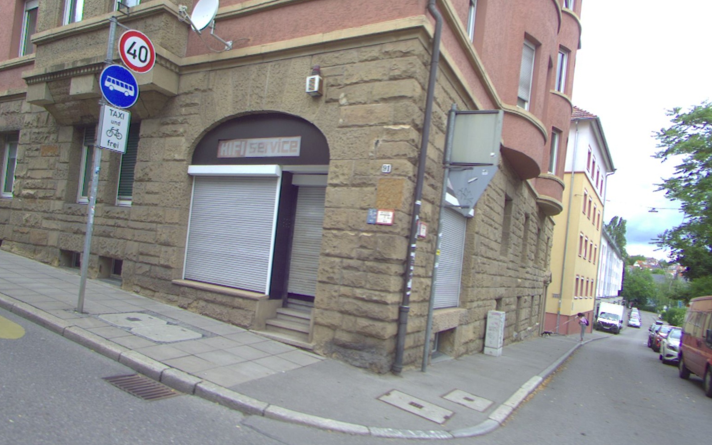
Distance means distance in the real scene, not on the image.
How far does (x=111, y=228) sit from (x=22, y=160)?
4208 mm

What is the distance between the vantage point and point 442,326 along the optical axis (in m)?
8.29

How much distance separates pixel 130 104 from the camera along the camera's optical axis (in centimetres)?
678

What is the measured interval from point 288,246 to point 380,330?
7.81 ft

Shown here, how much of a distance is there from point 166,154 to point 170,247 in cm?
174

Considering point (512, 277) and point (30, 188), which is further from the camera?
point (512, 277)

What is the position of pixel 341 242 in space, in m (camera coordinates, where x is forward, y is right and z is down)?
(6.64, -0.22, 0.29)

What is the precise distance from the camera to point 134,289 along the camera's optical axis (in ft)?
28.7

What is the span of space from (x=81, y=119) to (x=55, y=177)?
161cm

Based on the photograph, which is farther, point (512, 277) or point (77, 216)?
point (512, 277)

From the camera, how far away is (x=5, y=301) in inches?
254

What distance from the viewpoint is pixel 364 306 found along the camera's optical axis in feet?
20.8

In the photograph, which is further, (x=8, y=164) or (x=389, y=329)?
(x=8, y=164)

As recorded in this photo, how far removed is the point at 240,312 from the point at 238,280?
0.60m

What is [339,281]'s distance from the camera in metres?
6.59

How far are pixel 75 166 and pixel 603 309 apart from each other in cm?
5551

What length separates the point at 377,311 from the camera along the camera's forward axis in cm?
625

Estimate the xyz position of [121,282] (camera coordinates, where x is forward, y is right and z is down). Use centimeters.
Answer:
(907, -487, 120)

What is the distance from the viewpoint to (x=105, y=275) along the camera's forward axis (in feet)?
30.7

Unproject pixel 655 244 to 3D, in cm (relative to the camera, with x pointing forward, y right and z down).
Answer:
(1962, 1235, 91)

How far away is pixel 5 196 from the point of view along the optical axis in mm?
11953

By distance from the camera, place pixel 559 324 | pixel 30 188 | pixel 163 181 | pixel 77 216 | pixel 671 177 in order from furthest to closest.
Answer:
pixel 559 324
pixel 671 177
pixel 30 188
pixel 77 216
pixel 163 181

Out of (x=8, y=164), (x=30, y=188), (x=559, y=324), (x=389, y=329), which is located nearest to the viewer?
(x=389, y=329)
